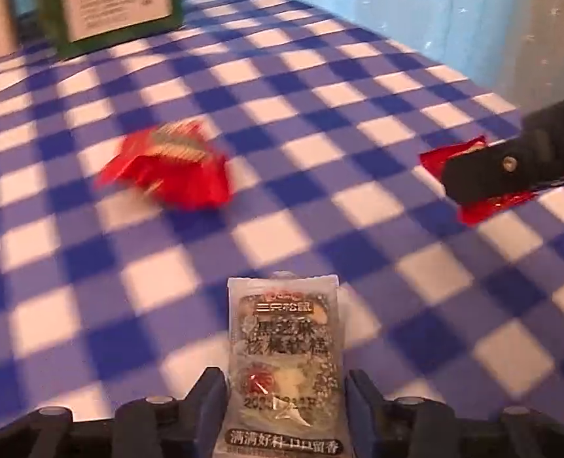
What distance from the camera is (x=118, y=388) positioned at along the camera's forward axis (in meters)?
0.170

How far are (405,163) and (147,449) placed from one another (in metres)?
0.240

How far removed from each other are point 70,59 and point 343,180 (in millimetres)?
284

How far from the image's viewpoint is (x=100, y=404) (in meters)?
0.164

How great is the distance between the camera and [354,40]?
16.24 inches

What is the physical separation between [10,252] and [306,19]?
35.7 centimetres

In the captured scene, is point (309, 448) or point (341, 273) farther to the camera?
point (341, 273)

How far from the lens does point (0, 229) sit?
0.758 feet

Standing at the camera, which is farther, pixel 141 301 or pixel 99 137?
pixel 99 137

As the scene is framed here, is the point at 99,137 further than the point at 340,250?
Yes

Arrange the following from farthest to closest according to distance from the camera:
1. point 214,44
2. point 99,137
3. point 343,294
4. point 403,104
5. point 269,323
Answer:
point 214,44
point 403,104
point 99,137
point 343,294
point 269,323

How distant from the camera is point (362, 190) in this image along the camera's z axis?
0.857 ft

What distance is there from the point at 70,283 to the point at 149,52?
254mm

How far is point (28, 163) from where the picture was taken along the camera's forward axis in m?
0.274

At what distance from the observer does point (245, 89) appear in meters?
0.339

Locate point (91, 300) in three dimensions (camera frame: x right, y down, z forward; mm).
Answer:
(-83, 30, 201)

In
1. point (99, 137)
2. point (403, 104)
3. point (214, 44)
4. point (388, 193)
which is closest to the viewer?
point (388, 193)

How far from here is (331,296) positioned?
168 millimetres

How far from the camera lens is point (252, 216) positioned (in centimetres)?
24.2

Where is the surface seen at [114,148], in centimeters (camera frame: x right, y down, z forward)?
(-10.2, -5.0, 28.4)

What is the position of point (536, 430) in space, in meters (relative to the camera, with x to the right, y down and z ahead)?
(0.049, 0.038, 0.079)

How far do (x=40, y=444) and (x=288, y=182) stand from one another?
0.205 metres

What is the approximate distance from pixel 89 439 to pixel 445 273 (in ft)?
0.577
